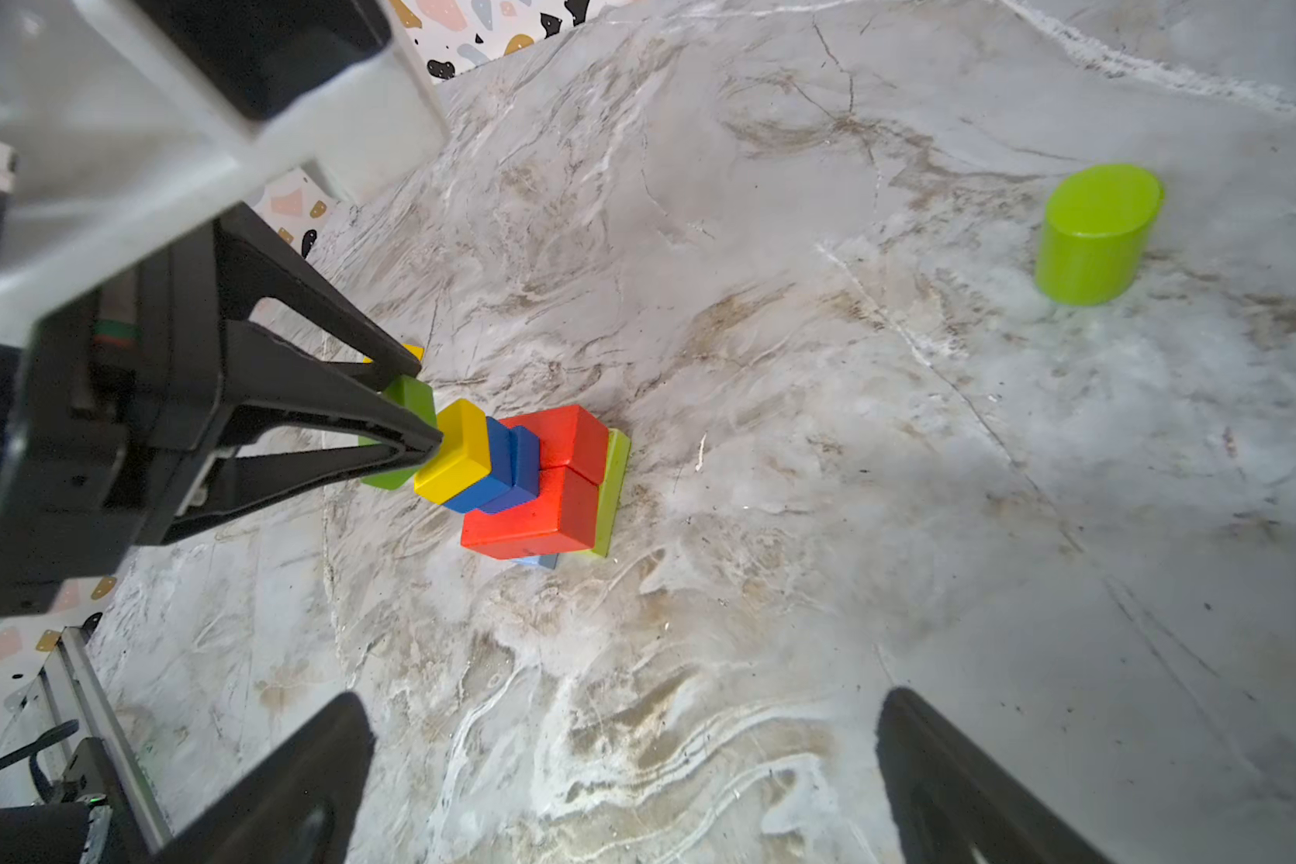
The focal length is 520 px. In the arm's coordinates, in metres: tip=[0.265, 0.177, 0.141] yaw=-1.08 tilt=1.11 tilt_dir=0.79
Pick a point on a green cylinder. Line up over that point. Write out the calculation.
Green cylinder: at (1097, 233)
Going straight down, the gripper lands at: (799, 740)
Gap right in the image ≈ 0.132 m
Gap up in the image ≈ 0.130 m
Image right, in the arm's axes = (cos(yaw), sin(yaw)) = (cos(-1.08), sin(-1.08)) = (0.471, -0.882)
Image up, in the arm's axes = (-sin(yaw), cos(yaw)) = (0.882, 0.471)
Move = gap right · image right + gap up · image up = 0.132 · (0.471, -0.882) + 0.130 · (0.882, 0.471) = (0.177, -0.055) m
New position = tip + move = (0.265, 0.177) + (0.177, -0.055) = (0.442, 0.122) m
Distance to move = √(0.177² + (-0.055)²) = 0.185 m
Already lined up (within 0.02 m)? 0.185 ≥ 0.02, so no
